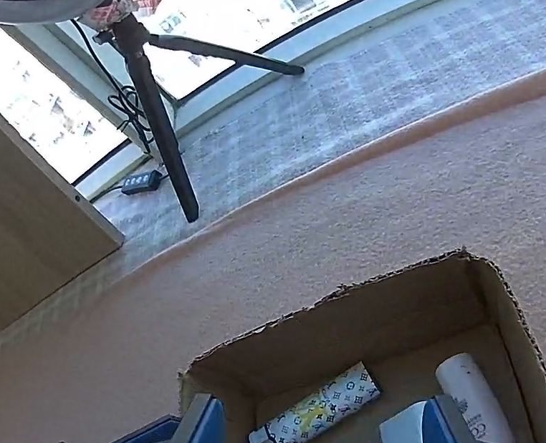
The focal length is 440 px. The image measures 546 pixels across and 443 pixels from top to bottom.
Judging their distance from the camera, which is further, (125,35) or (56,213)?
(56,213)

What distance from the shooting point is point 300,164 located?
37.0 centimetres

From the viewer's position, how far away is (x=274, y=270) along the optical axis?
1.046 feet

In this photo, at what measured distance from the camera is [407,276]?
0.599ft

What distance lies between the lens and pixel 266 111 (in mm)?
458

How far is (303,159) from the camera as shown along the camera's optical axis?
0.373m

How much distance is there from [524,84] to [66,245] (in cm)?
48.5

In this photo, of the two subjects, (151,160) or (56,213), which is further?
(151,160)

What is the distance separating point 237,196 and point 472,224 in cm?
21.6

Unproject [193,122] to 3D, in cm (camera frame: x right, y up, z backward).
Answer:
(-9.6, 11.9, -51.3)

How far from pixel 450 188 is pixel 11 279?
54.1cm

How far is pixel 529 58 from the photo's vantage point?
29.7 centimetres

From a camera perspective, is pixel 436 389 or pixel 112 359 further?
pixel 112 359

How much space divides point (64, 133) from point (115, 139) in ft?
0.249

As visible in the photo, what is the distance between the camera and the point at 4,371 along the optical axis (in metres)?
0.530

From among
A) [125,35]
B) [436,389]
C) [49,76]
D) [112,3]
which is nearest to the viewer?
[436,389]

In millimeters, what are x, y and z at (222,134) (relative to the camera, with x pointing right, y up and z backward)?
(-56, 97, -480)

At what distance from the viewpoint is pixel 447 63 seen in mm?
345

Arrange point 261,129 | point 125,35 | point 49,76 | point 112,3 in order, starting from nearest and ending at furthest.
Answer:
point 112,3 < point 125,35 < point 261,129 < point 49,76

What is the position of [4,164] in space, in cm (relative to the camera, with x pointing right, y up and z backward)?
(-28.5, 7.1, -40.7)

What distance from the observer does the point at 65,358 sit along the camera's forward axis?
0.432 metres

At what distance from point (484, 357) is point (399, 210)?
11.8 cm

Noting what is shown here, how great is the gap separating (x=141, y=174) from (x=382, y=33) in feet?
1.033
